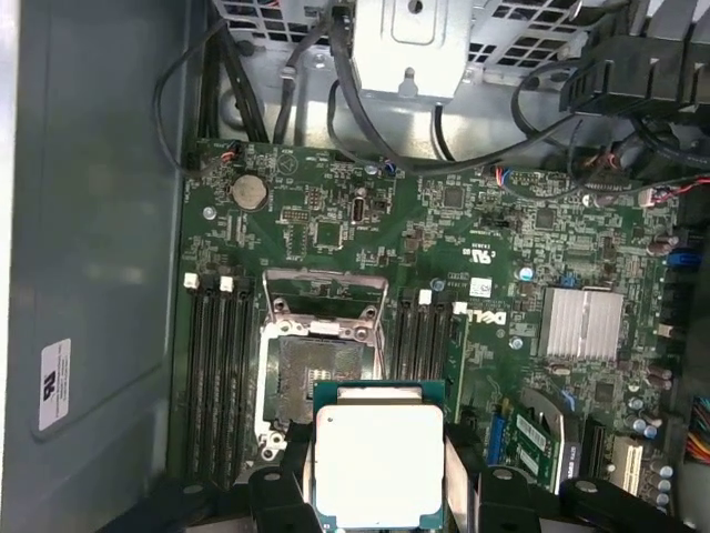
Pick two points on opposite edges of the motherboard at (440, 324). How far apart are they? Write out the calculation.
Physical span ≈ 30.6 cm
Edge pixels: (177, 311), (656, 335)
Apparent span = √((656 − 177)² + (335 − 311)²) = 480 px
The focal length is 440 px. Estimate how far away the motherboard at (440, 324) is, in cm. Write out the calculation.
Depth = focal length × physical span / apparent span = 440 × 30.6 / 480 = 28.1 cm
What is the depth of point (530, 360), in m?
0.28
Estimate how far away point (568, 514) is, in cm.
10.3
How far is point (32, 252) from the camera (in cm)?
14.2
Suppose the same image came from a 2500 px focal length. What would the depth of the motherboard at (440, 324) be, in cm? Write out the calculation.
Depth = focal length × physical span / apparent span = 2500 × 30.6 / 480 = 159.4 cm
